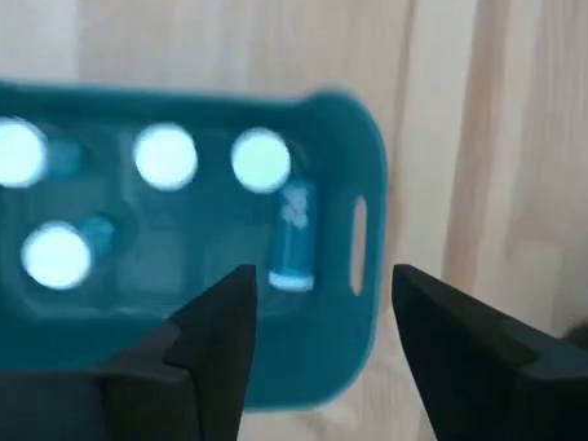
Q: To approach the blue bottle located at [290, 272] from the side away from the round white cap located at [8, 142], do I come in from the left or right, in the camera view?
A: right
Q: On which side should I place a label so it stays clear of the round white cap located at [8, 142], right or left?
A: right
